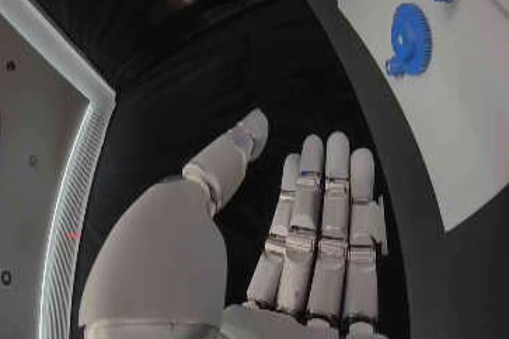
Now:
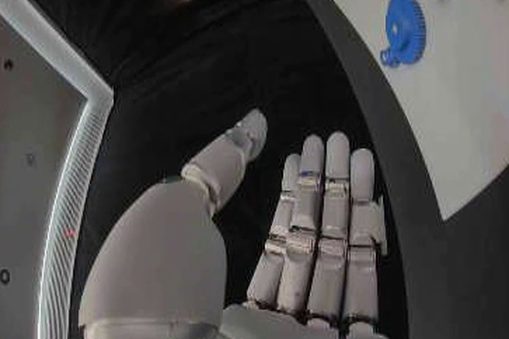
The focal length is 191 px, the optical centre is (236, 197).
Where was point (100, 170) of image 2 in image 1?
[102, 171]
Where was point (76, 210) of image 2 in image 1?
[77, 213]
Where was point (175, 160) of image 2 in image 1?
[177, 160]
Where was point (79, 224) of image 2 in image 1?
[80, 227]
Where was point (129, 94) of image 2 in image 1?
[131, 96]
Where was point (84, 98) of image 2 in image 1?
[86, 100]
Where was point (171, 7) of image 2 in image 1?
[174, 9]
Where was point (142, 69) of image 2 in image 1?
[144, 71]
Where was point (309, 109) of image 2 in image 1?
[311, 113]
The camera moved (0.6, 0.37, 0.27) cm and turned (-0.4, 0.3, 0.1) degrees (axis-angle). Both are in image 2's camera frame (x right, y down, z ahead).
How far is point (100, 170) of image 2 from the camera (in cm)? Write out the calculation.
Match in image 1: (102, 171)
Lens distortion: too large to triangulate
Depth by eye ~ 120.9 cm
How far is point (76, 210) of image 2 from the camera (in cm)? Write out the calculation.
Match in image 1: (77, 213)
Lens distortion: too large to triangulate
Depth by eye ~ 111.5 cm
